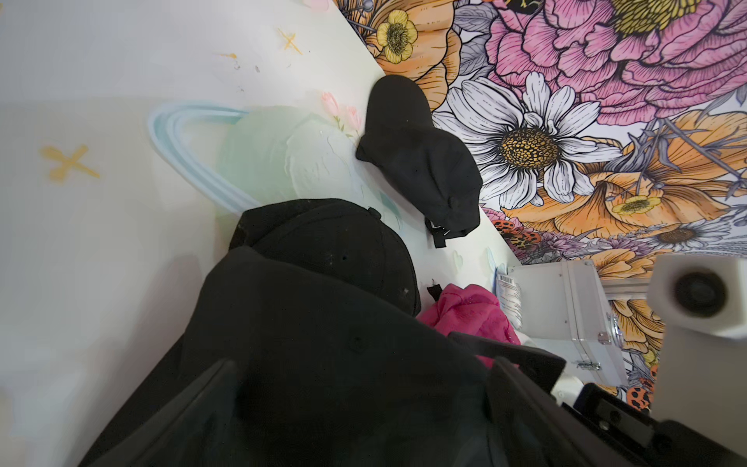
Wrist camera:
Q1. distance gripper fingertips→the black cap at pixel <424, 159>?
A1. 10in

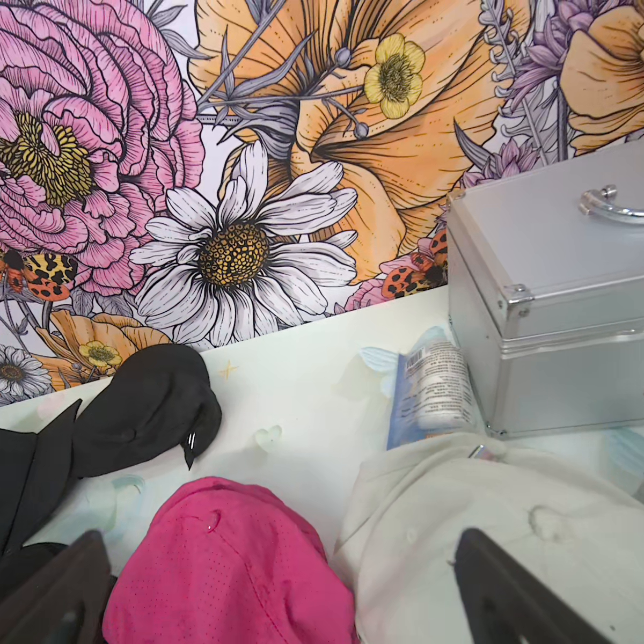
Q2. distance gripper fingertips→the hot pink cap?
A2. 7in

